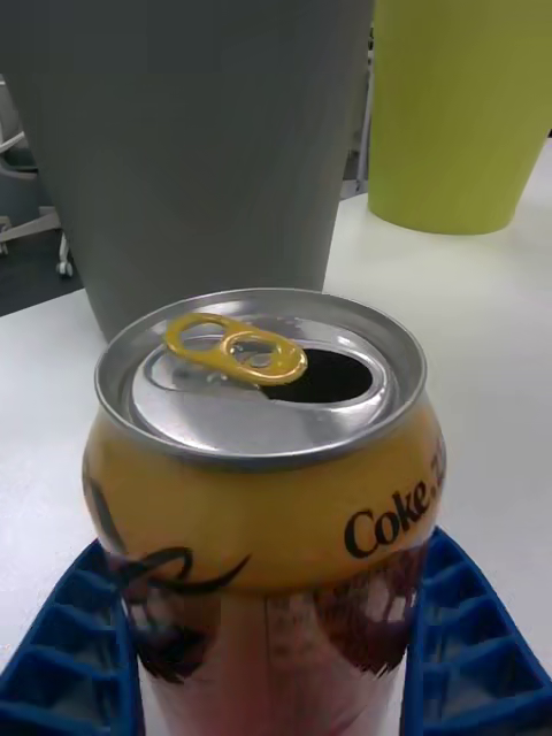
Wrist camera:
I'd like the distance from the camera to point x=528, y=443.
around 239 mm
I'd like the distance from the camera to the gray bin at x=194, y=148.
around 193 mm
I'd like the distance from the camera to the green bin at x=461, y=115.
around 389 mm
